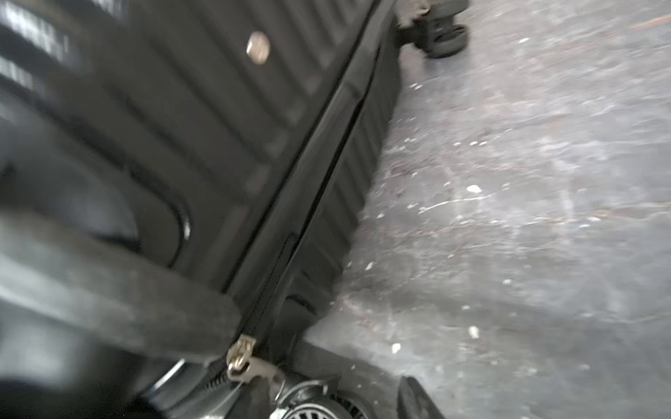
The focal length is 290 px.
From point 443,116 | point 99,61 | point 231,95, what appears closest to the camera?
point 99,61

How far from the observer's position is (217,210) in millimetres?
132

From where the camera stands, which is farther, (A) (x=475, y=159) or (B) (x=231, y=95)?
(A) (x=475, y=159)

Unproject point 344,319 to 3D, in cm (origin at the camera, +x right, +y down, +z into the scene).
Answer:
(0.7, 7.9, 22.0)

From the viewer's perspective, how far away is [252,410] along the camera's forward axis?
0.248 feet

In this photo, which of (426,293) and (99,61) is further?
(426,293)

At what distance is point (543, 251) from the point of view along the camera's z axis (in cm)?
19.0

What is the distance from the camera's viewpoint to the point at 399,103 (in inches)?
12.80

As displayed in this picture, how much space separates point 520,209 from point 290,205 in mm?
167

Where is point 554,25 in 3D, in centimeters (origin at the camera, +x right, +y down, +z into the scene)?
(21.9, -17.1, 29.6)

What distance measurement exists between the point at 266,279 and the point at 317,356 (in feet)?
0.282

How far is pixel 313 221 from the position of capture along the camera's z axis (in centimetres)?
19.7

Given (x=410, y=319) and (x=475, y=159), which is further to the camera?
(x=475, y=159)

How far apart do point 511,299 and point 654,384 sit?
0.068 metres

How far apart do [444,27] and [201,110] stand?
0.301m

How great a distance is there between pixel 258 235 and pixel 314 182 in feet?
0.177

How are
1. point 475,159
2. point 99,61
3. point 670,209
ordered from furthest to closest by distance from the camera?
1. point 475,159
2. point 670,209
3. point 99,61

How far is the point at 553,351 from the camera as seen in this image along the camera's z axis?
16.1 cm

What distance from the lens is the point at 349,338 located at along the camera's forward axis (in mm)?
211

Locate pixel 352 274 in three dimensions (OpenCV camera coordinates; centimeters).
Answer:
(1.4, 5.0, 23.7)

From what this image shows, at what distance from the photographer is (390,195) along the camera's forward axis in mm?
265

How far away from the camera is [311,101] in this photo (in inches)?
6.86

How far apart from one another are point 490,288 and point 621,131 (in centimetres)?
14.8
